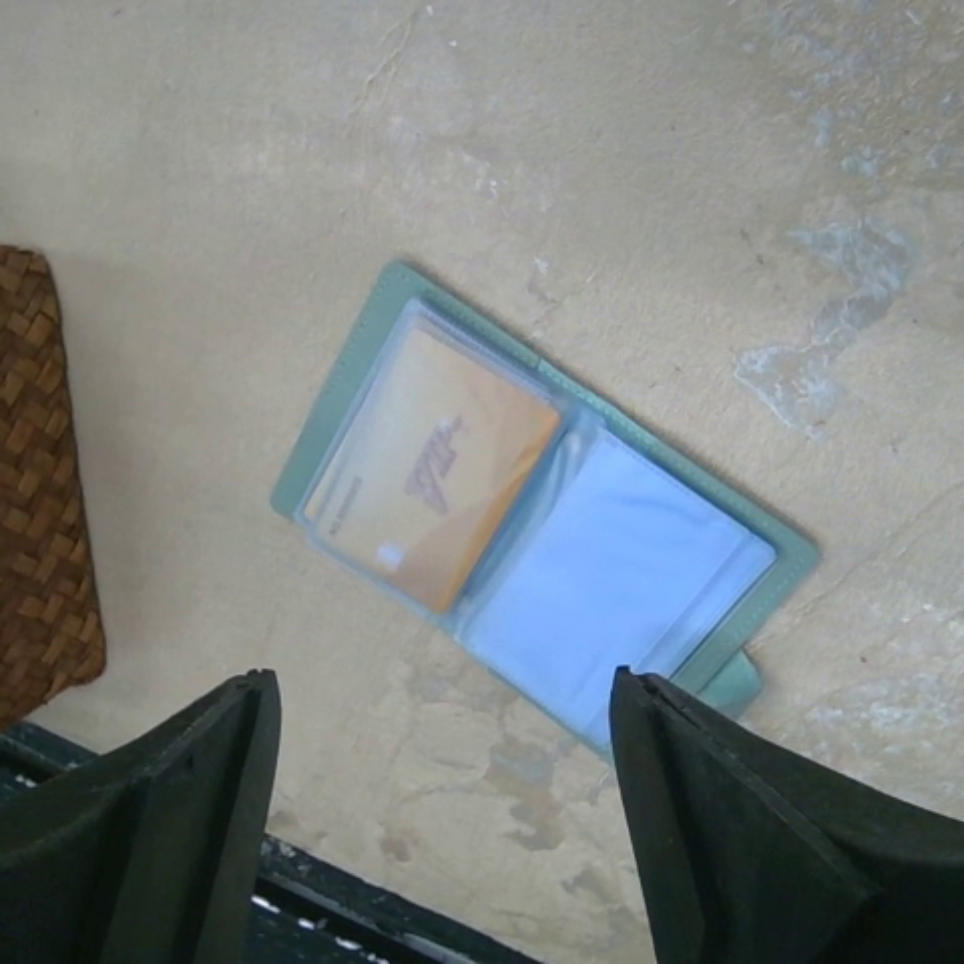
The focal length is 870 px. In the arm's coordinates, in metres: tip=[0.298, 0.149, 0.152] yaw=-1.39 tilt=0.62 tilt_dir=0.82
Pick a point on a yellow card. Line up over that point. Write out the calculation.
Yellow card: pixel (450, 430)
Spot straight below the gripper: (616, 506)
Gap right in the picture ≈ -0.053 m
Gap up in the picture ≈ 0.022 m
Picture right, in the arm's axes = (cos(yaw), sin(yaw)) = (cos(-1.39), sin(-1.39)) = (0.180, -0.984)
Picture up, in the arm's axes = (-sin(yaw), cos(yaw)) = (0.984, 0.180)
Move = gap right × picture right + gap up × picture up = -0.053 × (0.180, -0.984) + 0.022 × (0.984, 0.180) = (0.012, 0.056) m
New position = tip + move = (0.298, 0.149) + (0.012, 0.056) = (0.310, 0.205) m
Length of the move = √(0.012² + 0.056²) = 0.057 m
Lined up before the move (within 0.02 m)? 0.057 ≥ 0.02, so no
